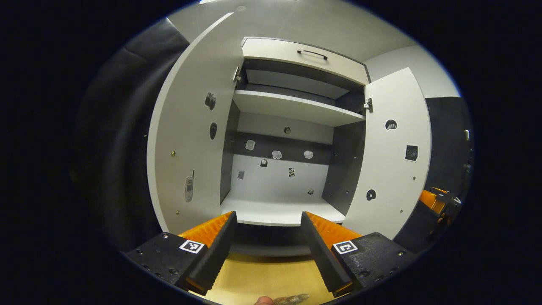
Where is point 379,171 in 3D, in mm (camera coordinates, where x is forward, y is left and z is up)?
(293, -310, -55)

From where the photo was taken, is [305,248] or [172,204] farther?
[305,248]

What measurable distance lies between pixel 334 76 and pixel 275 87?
308 millimetres

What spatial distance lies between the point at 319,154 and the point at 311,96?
0.33 metres

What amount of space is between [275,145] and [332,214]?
1.365ft

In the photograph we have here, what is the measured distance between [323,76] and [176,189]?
1.826 feet

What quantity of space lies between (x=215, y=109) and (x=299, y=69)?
0.35 metres

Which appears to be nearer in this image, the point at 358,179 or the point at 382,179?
the point at 382,179

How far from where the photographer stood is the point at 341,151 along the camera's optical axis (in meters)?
0.54

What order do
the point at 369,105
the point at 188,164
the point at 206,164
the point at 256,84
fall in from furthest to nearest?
the point at 256,84
the point at 369,105
the point at 206,164
the point at 188,164

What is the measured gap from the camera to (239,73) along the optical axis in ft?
1.14

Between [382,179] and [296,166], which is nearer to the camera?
[382,179]

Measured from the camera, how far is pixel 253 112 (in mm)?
576

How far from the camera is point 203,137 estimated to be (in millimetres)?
204

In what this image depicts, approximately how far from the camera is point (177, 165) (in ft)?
0.44

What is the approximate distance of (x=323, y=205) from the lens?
1.733 ft

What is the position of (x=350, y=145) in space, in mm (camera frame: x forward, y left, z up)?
(479, -322, 41)

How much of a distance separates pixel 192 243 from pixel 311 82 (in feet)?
2.07

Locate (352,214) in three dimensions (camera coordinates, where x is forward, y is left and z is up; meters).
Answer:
(0.348, -0.273, -0.225)

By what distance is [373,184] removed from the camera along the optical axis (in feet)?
0.99

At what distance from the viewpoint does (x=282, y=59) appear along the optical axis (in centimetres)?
33.5

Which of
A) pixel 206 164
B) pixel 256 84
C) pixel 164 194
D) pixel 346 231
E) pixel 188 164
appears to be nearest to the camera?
pixel 346 231

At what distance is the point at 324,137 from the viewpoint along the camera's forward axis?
0.63 meters
